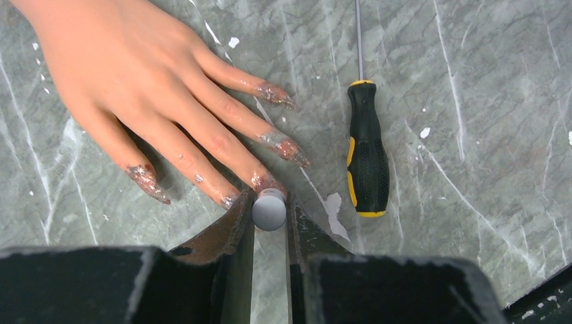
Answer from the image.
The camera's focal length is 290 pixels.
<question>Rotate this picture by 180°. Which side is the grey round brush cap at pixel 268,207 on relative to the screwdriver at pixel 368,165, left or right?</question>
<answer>right</answer>
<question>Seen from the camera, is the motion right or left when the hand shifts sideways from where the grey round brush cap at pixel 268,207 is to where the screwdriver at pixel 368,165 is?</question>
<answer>right</answer>
